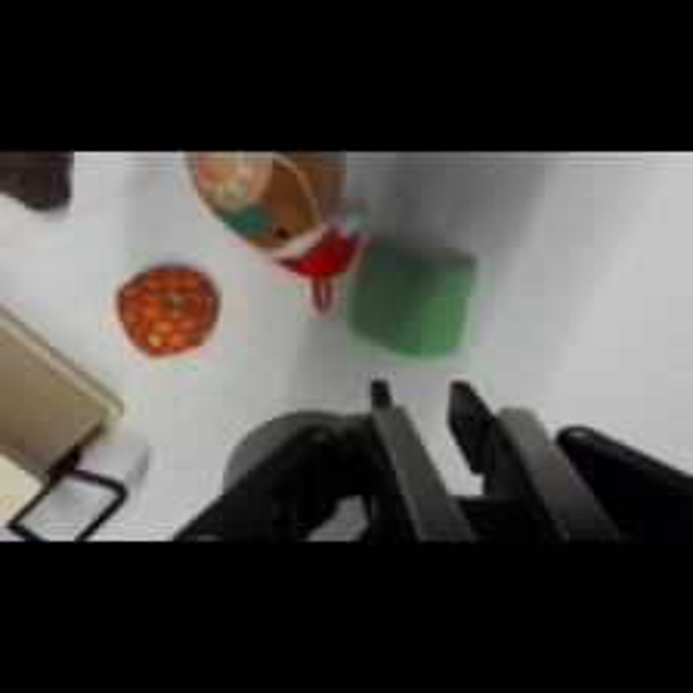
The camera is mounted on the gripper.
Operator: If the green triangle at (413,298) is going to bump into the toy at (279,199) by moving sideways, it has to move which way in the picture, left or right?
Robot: left
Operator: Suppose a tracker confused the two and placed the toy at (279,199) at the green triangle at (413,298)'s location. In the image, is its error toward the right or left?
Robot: right
